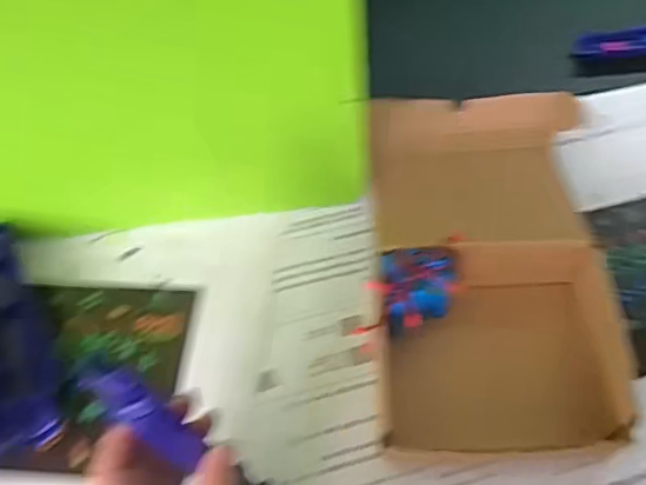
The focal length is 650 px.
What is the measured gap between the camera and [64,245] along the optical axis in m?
0.543

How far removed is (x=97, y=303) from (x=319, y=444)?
0.204m

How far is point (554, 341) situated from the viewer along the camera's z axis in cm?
45.5

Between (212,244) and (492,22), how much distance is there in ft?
1.630

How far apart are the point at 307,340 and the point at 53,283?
0.667 feet

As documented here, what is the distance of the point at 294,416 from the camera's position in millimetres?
462

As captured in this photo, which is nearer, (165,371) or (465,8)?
(165,371)

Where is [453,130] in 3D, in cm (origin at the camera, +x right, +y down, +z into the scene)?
(11.6, -10.0, 56.9)

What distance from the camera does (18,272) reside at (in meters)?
0.526

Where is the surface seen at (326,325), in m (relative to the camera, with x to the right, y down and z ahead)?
(0.003, 0.062, 0.494)

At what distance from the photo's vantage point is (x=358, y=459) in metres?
0.441

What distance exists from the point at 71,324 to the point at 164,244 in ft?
0.302

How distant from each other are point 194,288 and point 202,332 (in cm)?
4.2

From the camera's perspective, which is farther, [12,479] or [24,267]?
[24,267]

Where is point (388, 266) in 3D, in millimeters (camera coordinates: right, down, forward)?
(47, 17, 456)

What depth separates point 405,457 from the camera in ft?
1.424

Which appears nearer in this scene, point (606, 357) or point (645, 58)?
point (606, 357)

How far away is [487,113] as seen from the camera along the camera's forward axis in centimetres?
56.2

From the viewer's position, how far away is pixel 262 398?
46.4 centimetres

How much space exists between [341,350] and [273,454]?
87 millimetres

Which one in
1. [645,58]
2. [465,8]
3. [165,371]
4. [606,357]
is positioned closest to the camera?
[606,357]

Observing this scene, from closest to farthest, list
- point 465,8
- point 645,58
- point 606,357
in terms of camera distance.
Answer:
point 606,357
point 645,58
point 465,8

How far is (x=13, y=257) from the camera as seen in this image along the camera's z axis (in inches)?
20.93
